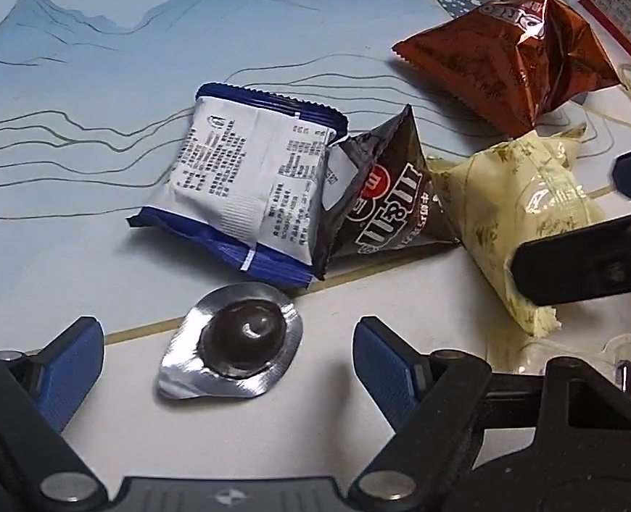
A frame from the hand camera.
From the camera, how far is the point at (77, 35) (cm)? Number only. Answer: 24.5
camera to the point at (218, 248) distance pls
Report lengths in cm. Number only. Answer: 17.9
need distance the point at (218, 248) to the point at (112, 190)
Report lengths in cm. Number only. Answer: 5.5
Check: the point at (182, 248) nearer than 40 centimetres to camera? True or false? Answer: True.
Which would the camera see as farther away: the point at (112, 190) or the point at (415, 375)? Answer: point at (112, 190)
